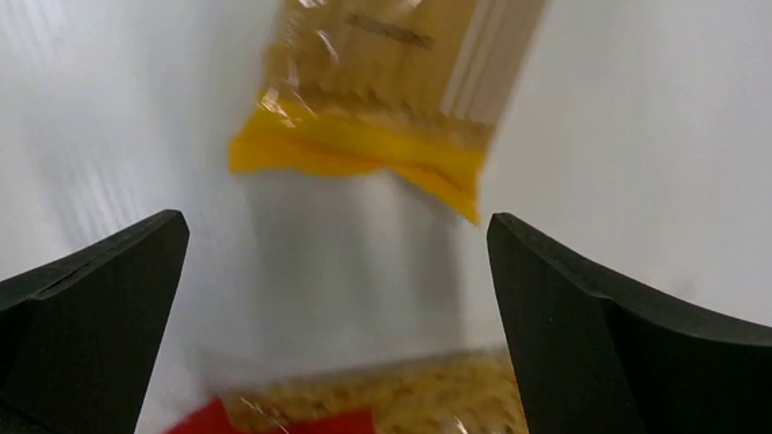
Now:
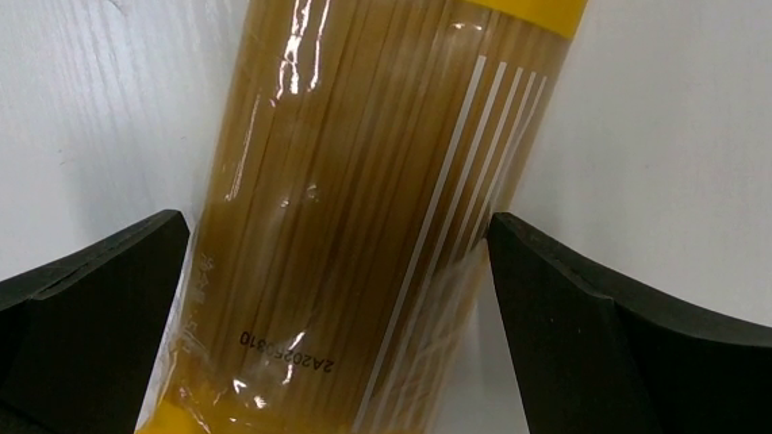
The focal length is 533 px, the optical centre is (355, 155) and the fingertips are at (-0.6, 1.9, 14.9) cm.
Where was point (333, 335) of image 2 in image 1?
[432, 11]
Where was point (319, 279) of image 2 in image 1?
out of view
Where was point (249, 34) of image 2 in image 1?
out of view
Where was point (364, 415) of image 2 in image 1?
[453, 97]
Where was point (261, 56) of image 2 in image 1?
out of view
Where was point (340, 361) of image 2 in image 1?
[436, 37]
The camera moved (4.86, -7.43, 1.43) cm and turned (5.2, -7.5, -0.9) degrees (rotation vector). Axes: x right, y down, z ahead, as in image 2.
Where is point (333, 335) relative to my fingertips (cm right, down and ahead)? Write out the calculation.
In image 1: (432, 11)
Lens distortion: small
With the camera's turn undone = (432, 11) rotated by (-5.2, 7.5, 0.9) degrees = (505, 60)
Shift in y = 60 - 335 = -275 px
Pixels from centre = 60 - 155 = -95 px
Depth = (focal length · move down - pixels from centre · move ahead) / shift = (533 · (-7.43) - (-95) · 1.43) / (-275) = (-3960.19 - (-135.85)) / (-275) = -3824.34 / (-275) = 13.9 cm
Right of the camera = (x - centre x) · depth / focal length = (333 - 355) · 13.9 / 533 = -0.6 cm
Down from the camera = (y - centre y) · depth / focal length = (335 - 155) · 13.9 / 533 = 4.7 cm
From the fingertips = (right, down, depth) - fingertips = (-0.6, 4.7, 13.9) - (-0.6, 1.9, 14.9) = (0.0, 2.8, -1.0) cm
Between the fingers? maybe
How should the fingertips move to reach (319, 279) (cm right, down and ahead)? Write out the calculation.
In image 1: out of view, so can't triangulate
Estimated depth ≈ 13.5 cm
Right of the camera = (x - centre x) · depth / focal length = (319 - 355) · 13.5 / 533 = -0.9 cm
Down from the camera = (y - centre y) · depth / focal length = (279 - 155) · 13.5 / 533 = 3.1 cm
From the fingertips = (right, down, depth) - fingertips = (-0.9, 3.1, 13.5) - (-0.6, 1.9, 14.9) = (-0.3, 1.2, -1.4) cm
Between the fingers? yes
